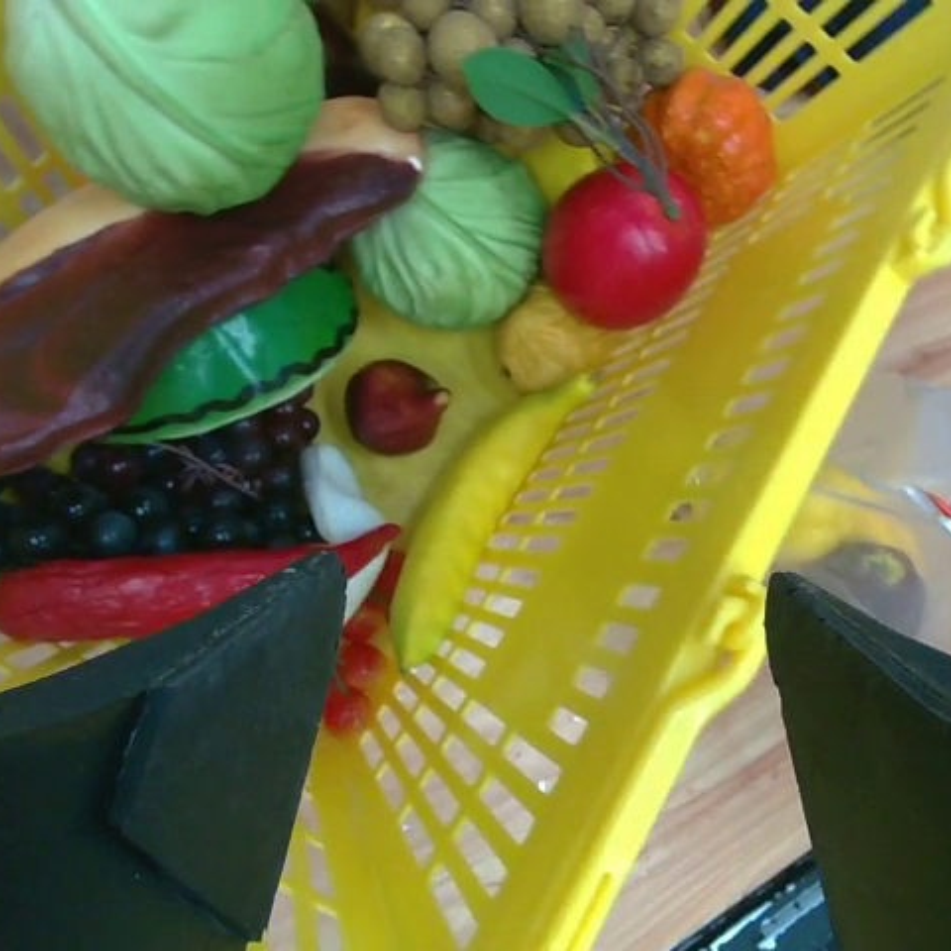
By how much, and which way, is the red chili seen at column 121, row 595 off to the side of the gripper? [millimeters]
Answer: About 160 mm to the left.
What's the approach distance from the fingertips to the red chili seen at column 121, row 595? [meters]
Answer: 0.064 m ahead.
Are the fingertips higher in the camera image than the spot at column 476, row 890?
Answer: Yes.
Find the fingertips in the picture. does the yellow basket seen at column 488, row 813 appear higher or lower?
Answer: In the picture, the yellow basket seen at column 488, row 813 appears lower than the fingertips.
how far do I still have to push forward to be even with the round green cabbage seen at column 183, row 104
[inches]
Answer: Estimated 6.7 in.
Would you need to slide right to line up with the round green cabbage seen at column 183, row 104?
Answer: No
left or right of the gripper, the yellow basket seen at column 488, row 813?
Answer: Left.
